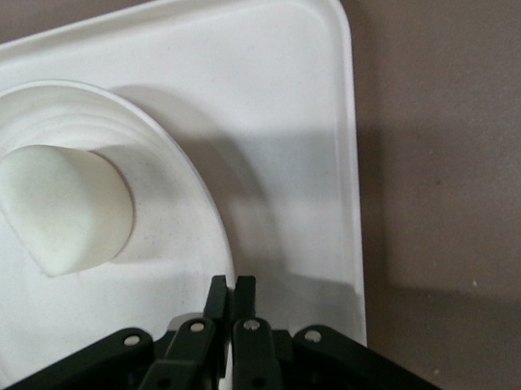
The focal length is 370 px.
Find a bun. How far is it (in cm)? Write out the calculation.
Pixel: (63, 207)
Opposite edges: (31, 145), (105, 262)
Span in pixels = sqrt((105 - 31)^2 + (262 - 145)^2) = 138 px
Real span ≈ 6.2 cm
Distance from the camera = focal length * real span / span in pixels = 370 * 6.2 / 138 = 16.6 cm
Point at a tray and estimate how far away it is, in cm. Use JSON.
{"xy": [285, 111], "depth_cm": 16.5}
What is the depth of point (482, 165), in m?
0.135
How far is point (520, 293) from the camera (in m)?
0.131
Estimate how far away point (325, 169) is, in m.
0.158
